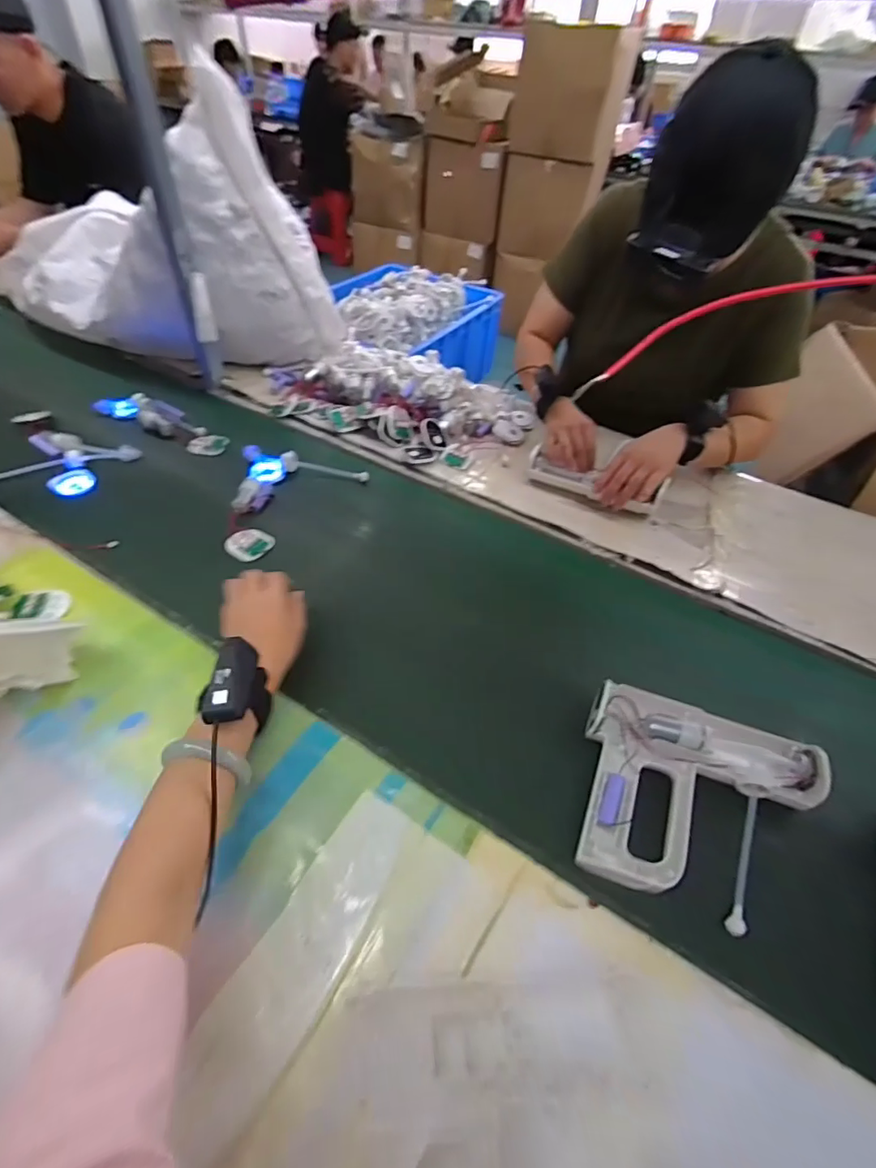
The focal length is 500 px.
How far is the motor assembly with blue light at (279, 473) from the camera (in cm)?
76.6
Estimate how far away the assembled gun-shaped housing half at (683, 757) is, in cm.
46.4
